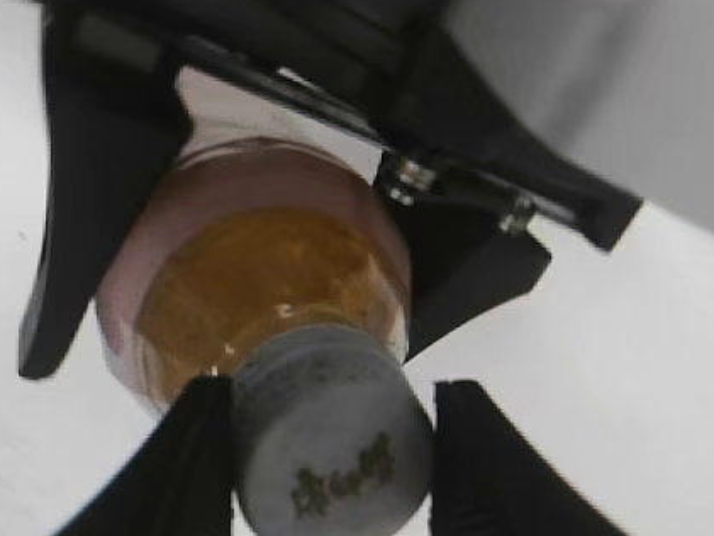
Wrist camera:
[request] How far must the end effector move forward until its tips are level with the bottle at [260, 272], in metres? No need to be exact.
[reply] For the fingertips to be even with the bottle at [260, 272], the arm must advance 0.02 m.
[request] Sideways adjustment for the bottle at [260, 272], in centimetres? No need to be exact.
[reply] Laterally, the bottle at [260, 272] lies away from the gripper tips by 1 cm left.
